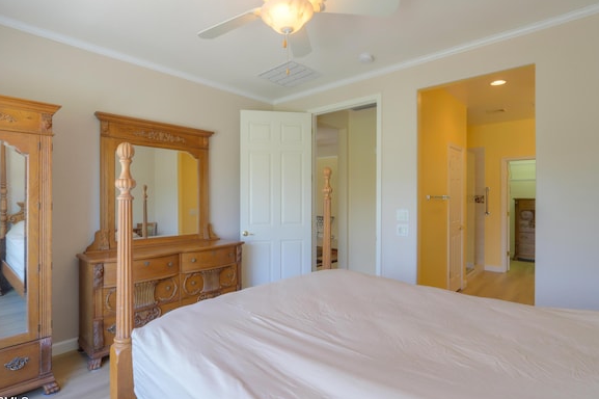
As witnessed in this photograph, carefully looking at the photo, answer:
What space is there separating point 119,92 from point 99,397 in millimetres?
2410

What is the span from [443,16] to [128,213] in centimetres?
240

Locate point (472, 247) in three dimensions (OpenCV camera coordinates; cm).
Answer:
(312, 88, 585)

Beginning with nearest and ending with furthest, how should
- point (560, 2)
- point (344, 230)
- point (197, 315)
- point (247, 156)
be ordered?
1. point (197, 315)
2. point (560, 2)
3. point (247, 156)
4. point (344, 230)

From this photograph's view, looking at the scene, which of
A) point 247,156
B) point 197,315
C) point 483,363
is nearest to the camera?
point 483,363

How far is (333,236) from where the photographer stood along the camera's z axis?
676 centimetres

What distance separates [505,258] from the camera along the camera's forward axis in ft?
18.4

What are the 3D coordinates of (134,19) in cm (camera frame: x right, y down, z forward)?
(-118, -129, 222)

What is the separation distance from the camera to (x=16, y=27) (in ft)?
7.35

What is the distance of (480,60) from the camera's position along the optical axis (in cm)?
267

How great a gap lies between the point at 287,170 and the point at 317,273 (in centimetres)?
182

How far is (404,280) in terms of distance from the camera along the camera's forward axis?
302 cm

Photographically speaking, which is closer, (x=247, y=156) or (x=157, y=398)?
(x=157, y=398)

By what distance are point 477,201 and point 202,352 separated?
601cm

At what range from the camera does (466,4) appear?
2144 millimetres

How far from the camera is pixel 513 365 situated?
987 millimetres

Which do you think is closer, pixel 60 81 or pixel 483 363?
pixel 483 363

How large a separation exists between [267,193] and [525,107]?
3.84 m

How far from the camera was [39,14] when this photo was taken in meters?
2.13

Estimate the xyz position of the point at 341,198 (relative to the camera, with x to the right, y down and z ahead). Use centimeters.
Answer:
(63, -1, 491)

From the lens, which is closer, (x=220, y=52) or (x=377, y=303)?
(x=377, y=303)

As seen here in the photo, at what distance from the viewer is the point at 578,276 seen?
2264 mm

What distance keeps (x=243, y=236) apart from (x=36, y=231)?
1897mm
